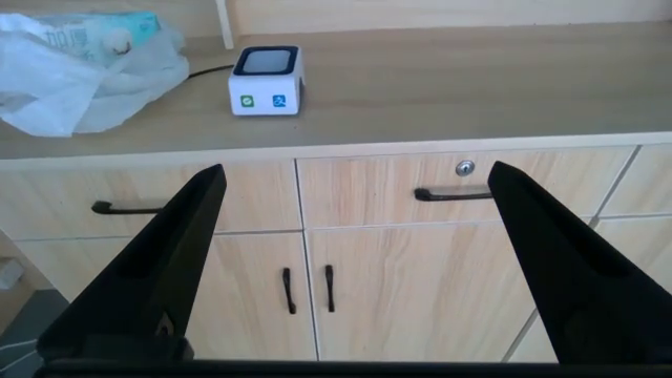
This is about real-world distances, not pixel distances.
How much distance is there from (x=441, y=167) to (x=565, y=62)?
1.357 feet

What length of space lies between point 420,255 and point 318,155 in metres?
0.28

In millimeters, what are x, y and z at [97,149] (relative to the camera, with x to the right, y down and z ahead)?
(-305, -53, 437)

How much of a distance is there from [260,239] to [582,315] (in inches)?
19.72

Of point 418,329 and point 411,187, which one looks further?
point 418,329

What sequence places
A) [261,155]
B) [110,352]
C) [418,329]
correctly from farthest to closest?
[418,329]
[261,155]
[110,352]

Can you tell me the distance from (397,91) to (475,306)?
0.48 meters

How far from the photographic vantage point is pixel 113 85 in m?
0.41

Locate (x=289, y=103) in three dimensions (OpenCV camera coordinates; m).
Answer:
(-0.065, -0.121, 0.478)

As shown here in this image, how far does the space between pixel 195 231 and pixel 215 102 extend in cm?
48.6

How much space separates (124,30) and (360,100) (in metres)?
0.40

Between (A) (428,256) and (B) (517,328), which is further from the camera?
(B) (517,328)

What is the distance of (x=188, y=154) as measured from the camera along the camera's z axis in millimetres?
430

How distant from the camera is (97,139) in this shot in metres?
0.45

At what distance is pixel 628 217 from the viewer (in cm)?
60.2

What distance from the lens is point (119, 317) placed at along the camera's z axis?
64 mm

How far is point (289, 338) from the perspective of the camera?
762mm

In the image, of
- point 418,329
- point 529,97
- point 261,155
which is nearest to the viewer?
point 261,155

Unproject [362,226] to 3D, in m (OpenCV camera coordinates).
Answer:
(0.041, 0.055, 0.536)

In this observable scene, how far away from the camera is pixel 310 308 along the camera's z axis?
683 mm

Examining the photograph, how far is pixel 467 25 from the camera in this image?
0.81m

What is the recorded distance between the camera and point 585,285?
0.08m

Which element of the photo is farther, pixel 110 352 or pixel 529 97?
pixel 529 97
